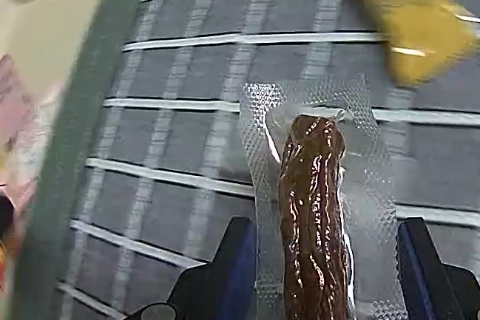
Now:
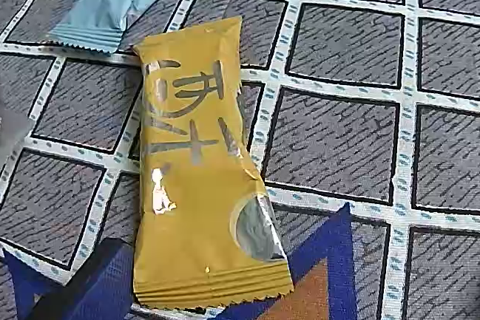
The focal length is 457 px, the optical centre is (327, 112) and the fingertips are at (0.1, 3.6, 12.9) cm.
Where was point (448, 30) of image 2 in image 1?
out of view
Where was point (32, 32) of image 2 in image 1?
[346, 92]
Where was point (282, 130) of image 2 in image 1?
out of view
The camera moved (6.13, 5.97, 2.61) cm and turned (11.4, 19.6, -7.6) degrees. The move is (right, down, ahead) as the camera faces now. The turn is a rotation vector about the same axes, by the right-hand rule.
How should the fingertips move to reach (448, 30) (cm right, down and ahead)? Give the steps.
Match in image 1: out of view, so can't triangulate
Depth by eye ≈ 15.5 cm
Right of the camera ≈ 4.3 cm
Down from the camera ≈ -2.9 cm
Offset = (right, down, depth) - fingertips = (4.3, -2.9, 15.5) - (0.1, 3.6, 12.9) = (4.2, -6.5, 2.6) cm
Between the fingers? no
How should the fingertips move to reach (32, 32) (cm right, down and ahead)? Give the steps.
Match in image 1: (346, 92)
Lens distortion: too large to triangulate
Depth by eye ≈ 15.8 cm
Right of the camera ≈ -12.2 cm
Down from the camera ≈ -3.3 cm
Offset = (right, down, depth) - fingertips = (-12.2, -3.3, 15.8) - (0.1, 3.6, 12.9) = (-12.3, -6.9, 2.9) cm
Between the fingers? no
